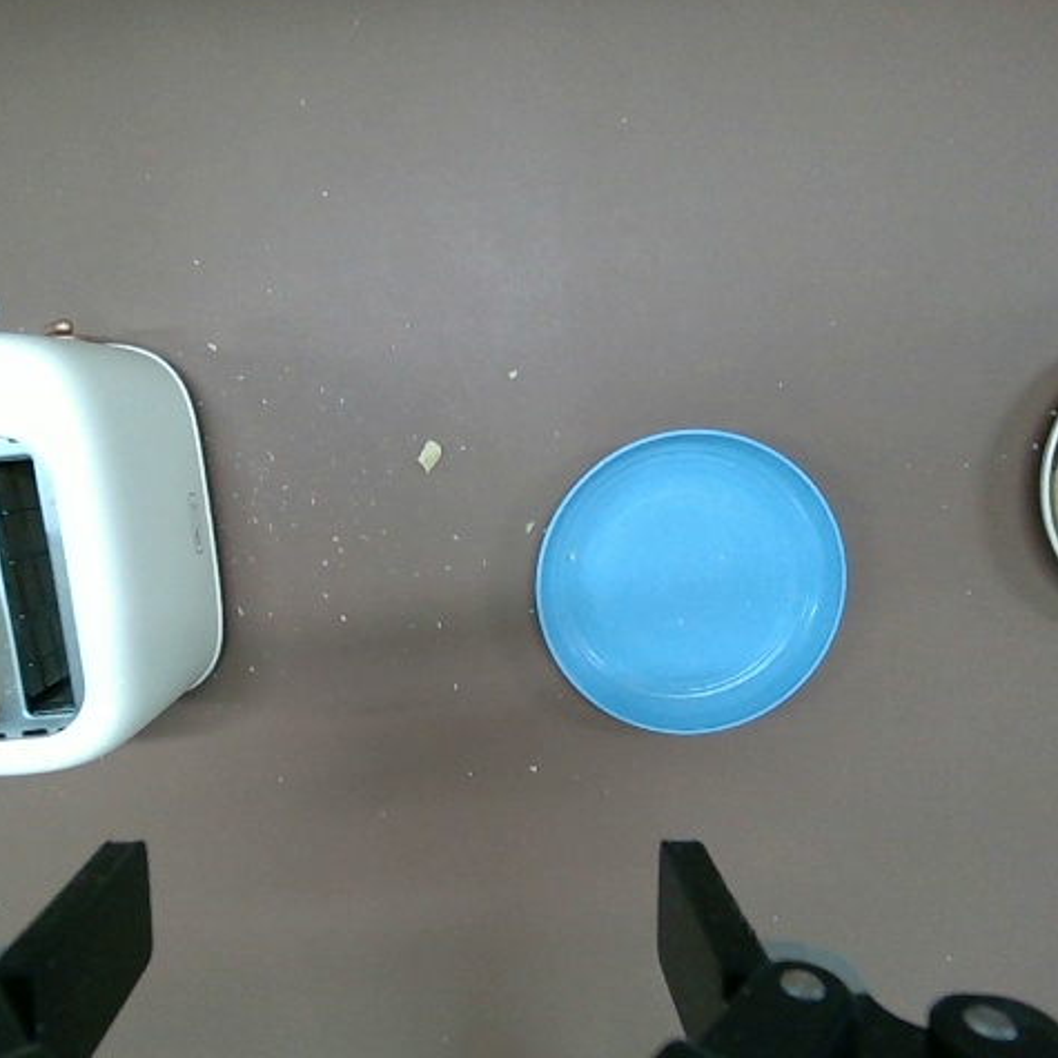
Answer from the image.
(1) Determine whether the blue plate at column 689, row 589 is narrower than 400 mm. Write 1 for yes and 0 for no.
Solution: 1
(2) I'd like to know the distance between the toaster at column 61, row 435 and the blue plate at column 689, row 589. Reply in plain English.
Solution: That's roughly 385 mm.
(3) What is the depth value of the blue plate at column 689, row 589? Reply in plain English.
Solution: The camera is 569 mm from the blue plate at column 689, row 589.
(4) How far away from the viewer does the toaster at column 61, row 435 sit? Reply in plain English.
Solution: 410 mm.
